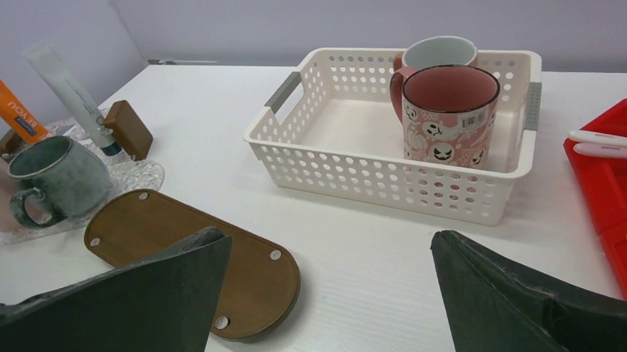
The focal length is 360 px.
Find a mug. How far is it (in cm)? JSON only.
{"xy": [58, 172], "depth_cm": 43.3}
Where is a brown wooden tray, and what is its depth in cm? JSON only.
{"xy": [143, 221], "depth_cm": 42.4}
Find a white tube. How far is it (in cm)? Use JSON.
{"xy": [47, 61], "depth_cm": 45.4}
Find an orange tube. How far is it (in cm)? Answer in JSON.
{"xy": [34, 133], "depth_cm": 52.1}
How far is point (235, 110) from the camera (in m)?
0.604
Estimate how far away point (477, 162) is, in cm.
33.9
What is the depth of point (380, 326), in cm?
31.1
